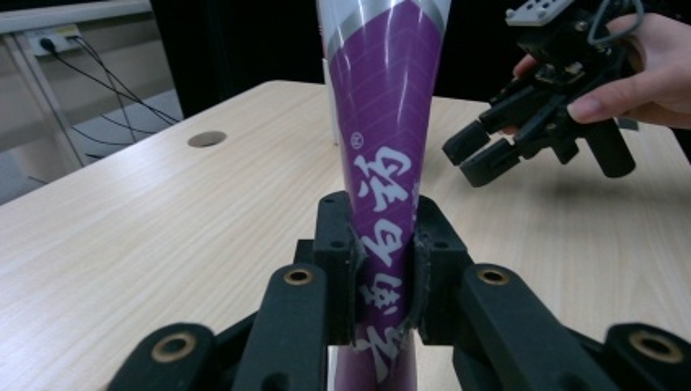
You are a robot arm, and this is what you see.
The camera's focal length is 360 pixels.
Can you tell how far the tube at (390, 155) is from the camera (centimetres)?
Approx. 7.6cm

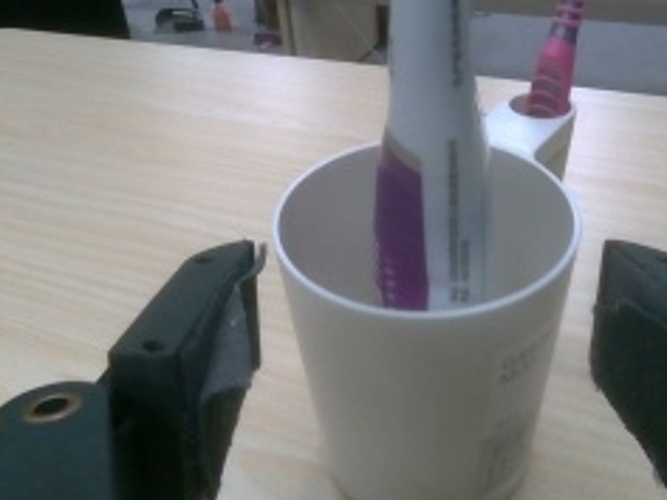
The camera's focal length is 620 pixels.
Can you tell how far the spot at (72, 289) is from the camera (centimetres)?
Approx. 30.0cm

